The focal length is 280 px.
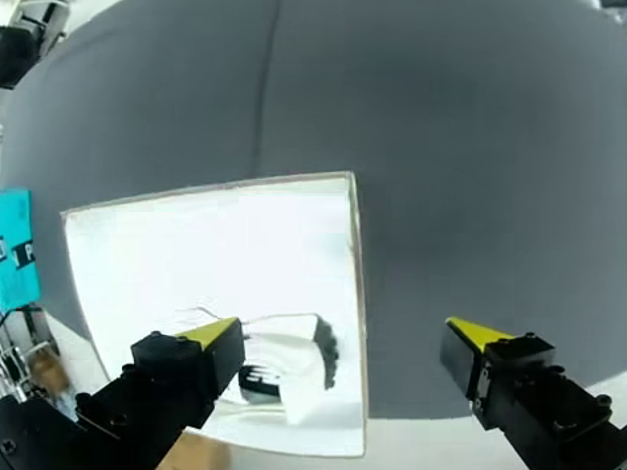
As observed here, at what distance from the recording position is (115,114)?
1.089 ft

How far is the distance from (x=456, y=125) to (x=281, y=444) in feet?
1.306

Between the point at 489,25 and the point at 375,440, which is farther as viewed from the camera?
the point at 375,440

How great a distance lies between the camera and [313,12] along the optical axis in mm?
260

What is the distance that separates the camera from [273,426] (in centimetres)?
24.2

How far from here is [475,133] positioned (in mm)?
251

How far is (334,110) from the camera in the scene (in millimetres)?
276

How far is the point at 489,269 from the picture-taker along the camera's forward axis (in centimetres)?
27.0

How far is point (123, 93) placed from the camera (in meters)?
0.324

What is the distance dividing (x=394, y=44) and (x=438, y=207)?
192 mm

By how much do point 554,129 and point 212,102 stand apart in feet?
1.391

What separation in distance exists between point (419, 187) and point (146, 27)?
487mm

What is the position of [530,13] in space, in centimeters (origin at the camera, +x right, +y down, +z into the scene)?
(28.6, -30.2, 19.9)

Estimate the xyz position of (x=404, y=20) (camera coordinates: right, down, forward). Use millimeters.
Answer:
(99, -250, 242)

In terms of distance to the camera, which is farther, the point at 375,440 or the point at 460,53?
the point at 375,440

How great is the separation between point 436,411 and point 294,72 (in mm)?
476

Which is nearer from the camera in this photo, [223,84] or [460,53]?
[460,53]

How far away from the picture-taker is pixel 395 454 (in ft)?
1.106

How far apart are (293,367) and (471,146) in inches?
11.33

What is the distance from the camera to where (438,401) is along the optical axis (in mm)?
308

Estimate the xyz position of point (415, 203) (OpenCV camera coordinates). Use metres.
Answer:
(0.106, -0.033, 0.276)
